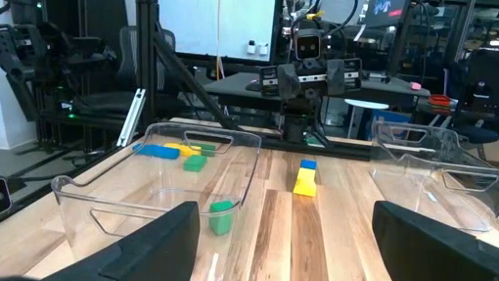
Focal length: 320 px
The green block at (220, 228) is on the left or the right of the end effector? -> My answer: left.
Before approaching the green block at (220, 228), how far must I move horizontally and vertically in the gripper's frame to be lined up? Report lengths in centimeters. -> You'd move 6.1 centimeters to the left and 16.3 centimeters down.
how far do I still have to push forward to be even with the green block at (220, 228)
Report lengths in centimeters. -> Approx. 24.4 centimeters.
